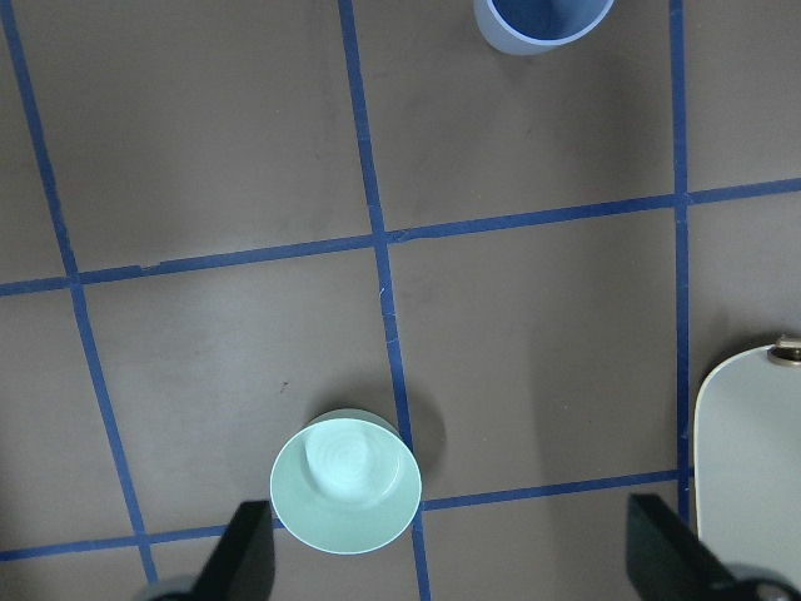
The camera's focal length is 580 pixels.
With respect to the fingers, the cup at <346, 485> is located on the left.
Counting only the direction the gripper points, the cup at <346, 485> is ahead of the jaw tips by 0.331 metres.
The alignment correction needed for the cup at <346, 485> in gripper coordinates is 0.062 metres to the left and 0.140 metres down.
